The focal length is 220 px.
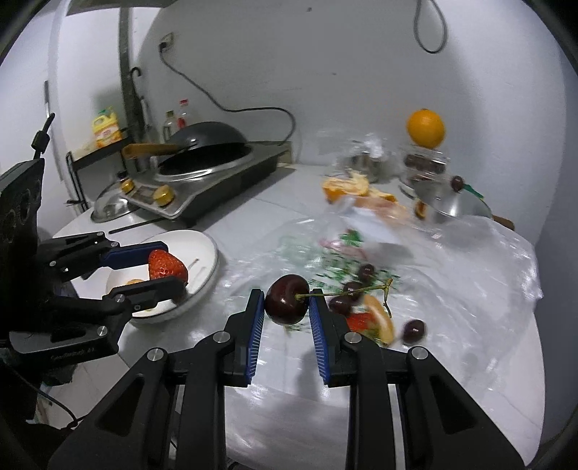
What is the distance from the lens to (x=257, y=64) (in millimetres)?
569

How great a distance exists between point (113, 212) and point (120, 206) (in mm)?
31

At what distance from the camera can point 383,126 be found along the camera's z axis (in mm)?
534

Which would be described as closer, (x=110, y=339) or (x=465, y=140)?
(x=110, y=339)

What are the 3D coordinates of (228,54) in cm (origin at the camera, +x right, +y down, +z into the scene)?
(-20.8, -65.1, 57.5)

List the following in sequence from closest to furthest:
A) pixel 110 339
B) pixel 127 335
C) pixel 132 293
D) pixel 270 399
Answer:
1. pixel 110 339
2. pixel 132 293
3. pixel 270 399
4. pixel 127 335

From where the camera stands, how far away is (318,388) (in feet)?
0.561

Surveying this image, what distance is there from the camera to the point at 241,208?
18.62 inches

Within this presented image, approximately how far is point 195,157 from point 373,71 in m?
0.540

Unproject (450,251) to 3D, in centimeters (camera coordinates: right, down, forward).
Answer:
(27.9, 2.6, 30.3)

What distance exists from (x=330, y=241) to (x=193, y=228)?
0.940ft

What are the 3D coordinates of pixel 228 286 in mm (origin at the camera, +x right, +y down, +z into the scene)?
(-69, 59, 254)

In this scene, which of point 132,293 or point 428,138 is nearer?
point 132,293

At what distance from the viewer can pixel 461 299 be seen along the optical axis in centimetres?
22.5

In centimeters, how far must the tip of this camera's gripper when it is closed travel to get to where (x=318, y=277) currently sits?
17.0

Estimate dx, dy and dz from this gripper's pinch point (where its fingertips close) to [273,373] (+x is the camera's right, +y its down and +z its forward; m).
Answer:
(-0.013, 0.096, 0.058)

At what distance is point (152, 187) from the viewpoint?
1.425ft

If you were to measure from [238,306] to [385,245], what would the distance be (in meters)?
0.187

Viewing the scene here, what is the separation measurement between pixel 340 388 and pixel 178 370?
0.167 m

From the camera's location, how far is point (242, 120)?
0.708 metres

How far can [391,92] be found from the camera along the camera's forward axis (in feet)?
1.530

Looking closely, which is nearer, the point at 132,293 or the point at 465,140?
the point at 132,293

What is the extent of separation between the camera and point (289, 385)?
0.176 m

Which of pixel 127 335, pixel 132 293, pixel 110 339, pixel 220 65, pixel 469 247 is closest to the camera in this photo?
pixel 110 339

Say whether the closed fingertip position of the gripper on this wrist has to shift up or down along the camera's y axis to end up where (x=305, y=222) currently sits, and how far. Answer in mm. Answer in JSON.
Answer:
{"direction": "up", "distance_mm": 54}

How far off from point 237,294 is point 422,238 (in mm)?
321

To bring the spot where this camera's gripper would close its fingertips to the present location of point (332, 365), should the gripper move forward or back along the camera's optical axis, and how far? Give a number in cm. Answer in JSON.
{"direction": "back", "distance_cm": 6.2}
